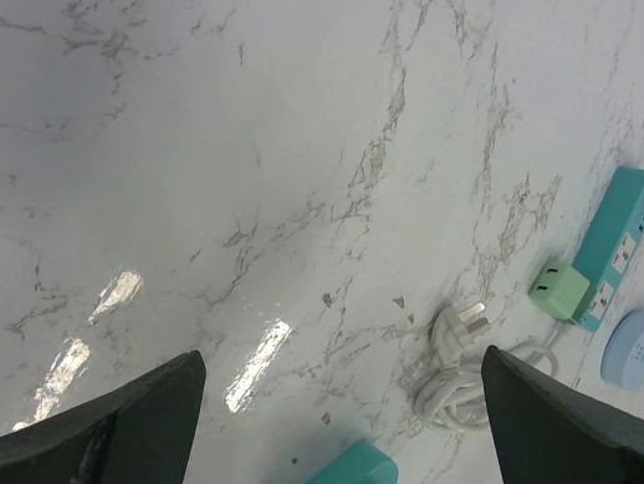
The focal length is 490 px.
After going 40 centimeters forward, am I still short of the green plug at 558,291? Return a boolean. False
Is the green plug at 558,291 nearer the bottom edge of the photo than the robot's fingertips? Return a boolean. False.
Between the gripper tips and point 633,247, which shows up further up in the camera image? Point 633,247.
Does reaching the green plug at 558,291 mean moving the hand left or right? Right.
